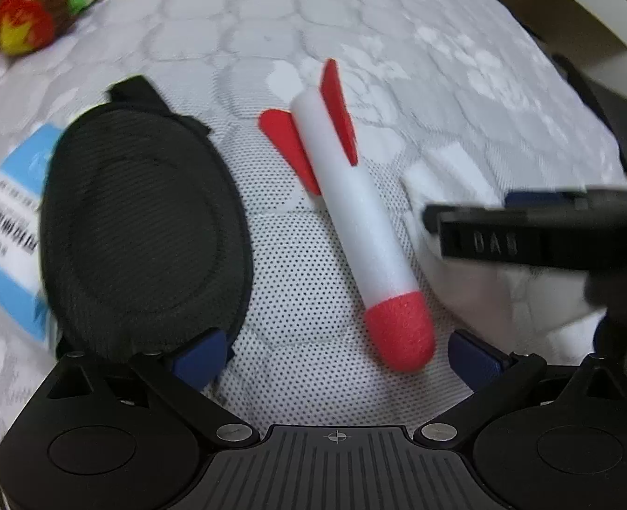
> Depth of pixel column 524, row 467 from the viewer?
45 mm
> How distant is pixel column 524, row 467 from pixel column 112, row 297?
143 mm
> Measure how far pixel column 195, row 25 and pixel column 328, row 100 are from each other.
178 mm
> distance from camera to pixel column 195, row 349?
111 mm
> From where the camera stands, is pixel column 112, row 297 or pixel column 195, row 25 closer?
pixel column 112, row 297
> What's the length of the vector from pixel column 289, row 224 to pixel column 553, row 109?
398 mm
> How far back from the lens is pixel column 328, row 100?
185 mm
